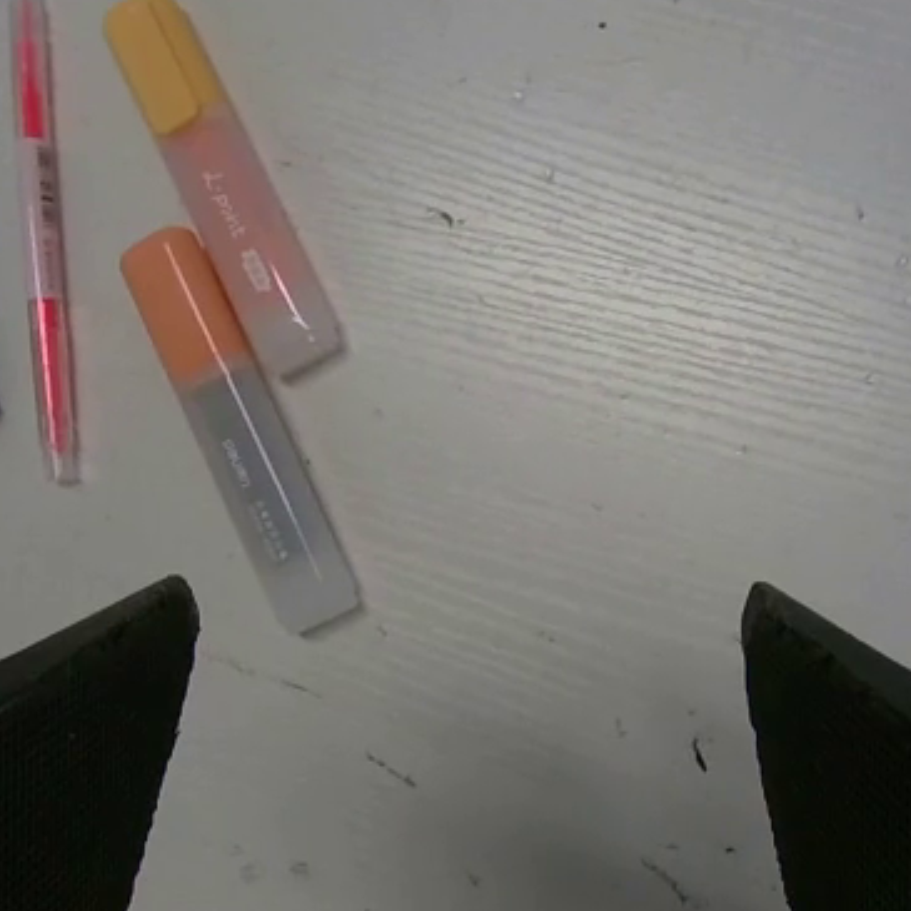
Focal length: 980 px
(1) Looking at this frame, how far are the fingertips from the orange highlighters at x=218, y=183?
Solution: From the end effector fingertips to the orange highlighters at x=218, y=183 it is 6.9 inches.
